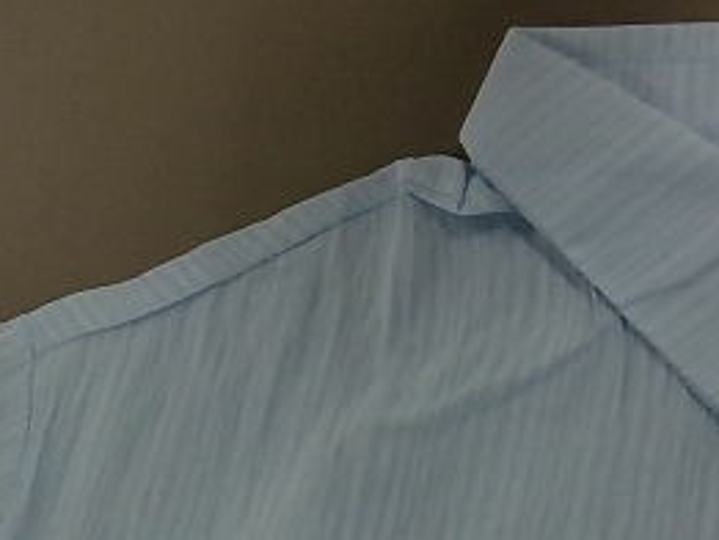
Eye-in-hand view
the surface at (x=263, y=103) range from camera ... 42 cm
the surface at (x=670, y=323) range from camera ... 35 cm
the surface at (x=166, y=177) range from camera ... 42 cm
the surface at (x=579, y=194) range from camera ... 37 cm
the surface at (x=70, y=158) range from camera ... 44 cm
